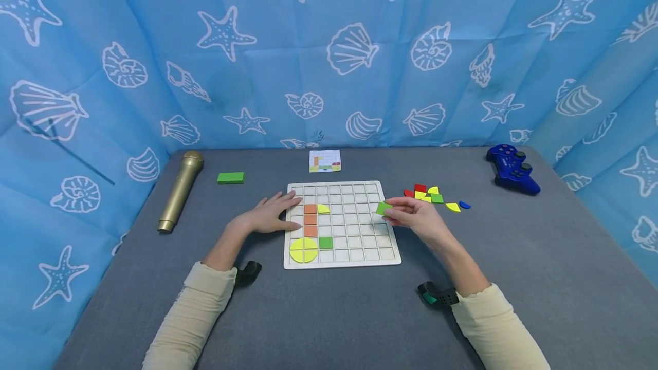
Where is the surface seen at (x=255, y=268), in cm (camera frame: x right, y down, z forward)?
(-12.6, 17.0, 44.1)

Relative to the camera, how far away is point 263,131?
633mm

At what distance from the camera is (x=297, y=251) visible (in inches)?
18.85

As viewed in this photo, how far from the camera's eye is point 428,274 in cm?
44.2

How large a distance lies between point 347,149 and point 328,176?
0.117 m

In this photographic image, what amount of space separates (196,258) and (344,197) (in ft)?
1.100

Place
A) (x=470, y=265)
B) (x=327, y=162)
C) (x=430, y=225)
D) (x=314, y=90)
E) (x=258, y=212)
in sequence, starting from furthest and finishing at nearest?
(x=327, y=162) > (x=314, y=90) > (x=258, y=212) > (x=430, y=225) > (x=470, y=265)

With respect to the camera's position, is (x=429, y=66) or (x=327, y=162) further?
(x=327, y=162)

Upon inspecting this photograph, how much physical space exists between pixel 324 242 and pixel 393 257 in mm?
136

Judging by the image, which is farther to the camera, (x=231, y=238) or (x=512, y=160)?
(x=512, y=160)

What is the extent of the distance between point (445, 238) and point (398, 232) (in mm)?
125

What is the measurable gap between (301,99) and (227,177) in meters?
0.272

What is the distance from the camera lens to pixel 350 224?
0.517 m

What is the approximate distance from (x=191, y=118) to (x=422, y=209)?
0.578 metres

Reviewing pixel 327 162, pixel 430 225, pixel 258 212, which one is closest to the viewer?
pixel 430 225

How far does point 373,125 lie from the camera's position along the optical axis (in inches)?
24.09

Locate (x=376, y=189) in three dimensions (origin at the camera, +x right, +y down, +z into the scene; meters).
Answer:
(0.123, 0.013, 0.579)

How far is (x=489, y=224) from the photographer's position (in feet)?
1.702

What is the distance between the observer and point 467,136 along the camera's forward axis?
0.646m

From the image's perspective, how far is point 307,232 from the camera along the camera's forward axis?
50.6 centimetres

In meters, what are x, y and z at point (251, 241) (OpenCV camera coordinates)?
(-0.149, 0.130, 0.493)

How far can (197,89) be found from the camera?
0.535 metres
